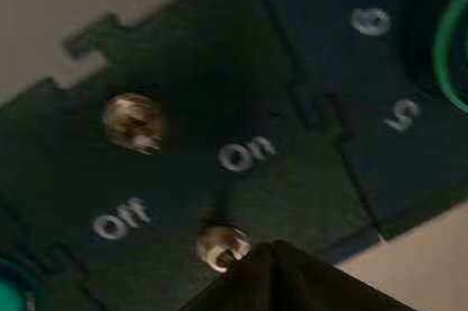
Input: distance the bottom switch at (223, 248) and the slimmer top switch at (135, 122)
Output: 2.1in.
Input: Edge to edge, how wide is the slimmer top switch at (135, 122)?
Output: 0.7in.
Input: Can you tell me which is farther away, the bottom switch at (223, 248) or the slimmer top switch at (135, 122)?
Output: The bottom switch.
